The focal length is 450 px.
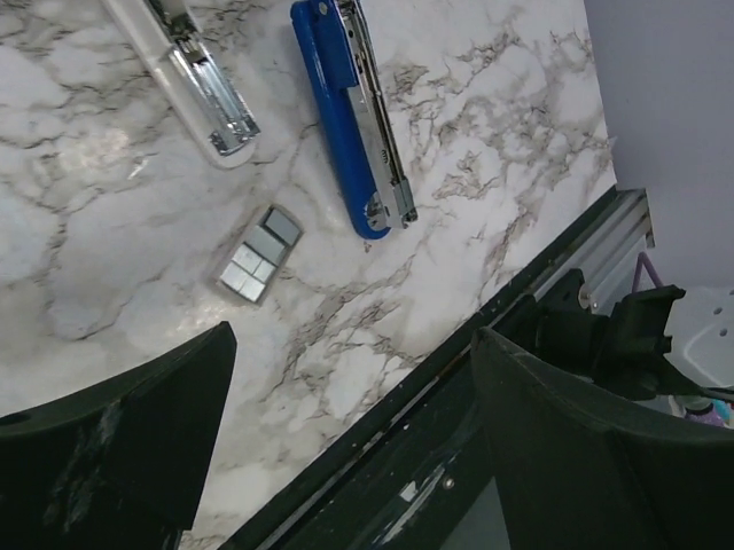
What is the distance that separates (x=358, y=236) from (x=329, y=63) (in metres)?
0.114

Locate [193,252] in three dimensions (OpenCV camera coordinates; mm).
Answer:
(-97, -15, 246)

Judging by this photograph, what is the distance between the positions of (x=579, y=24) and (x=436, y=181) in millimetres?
312

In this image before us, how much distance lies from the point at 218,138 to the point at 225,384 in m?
0.153

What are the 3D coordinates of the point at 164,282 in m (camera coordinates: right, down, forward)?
(-0.109, 0.001, 0.237)

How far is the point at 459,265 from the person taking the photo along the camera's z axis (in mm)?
390

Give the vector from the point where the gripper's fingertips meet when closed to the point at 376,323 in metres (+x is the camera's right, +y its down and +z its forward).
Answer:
(0.011, 0.013, 0.184)

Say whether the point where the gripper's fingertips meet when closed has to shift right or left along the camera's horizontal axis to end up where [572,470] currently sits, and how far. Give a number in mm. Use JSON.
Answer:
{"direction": "right", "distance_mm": 41}

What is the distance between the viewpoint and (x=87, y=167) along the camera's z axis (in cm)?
21.3

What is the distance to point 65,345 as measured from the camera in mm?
210

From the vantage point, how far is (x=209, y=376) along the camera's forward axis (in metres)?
0.125

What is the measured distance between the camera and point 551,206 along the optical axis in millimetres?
484

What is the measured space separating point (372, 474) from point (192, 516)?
0.242m

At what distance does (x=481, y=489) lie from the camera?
1.371 feet

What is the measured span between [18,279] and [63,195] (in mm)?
42

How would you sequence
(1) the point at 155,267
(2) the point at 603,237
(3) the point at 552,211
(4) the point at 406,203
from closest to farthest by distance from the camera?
(1) the point at 155,267
(4) the point at 406,203
(3) the point at 552,211
(2) the point at 603,237

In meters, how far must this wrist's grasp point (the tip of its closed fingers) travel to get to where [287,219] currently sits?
0.140

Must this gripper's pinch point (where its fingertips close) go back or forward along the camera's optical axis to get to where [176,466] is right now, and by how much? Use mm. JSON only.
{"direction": "back", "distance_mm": 46}

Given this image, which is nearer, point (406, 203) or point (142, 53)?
point (142, 53)

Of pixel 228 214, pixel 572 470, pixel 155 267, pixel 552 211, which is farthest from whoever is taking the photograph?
pixel 552 211

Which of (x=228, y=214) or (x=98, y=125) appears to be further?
(x=228, y=214)

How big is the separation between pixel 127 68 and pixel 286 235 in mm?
116

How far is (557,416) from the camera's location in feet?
0.266

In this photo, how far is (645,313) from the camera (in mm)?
369

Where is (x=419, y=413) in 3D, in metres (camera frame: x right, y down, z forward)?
(0.040, 0.108, 0.367)

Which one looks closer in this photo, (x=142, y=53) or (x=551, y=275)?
(x=142, y=53)

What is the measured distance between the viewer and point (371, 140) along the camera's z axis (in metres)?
0.278
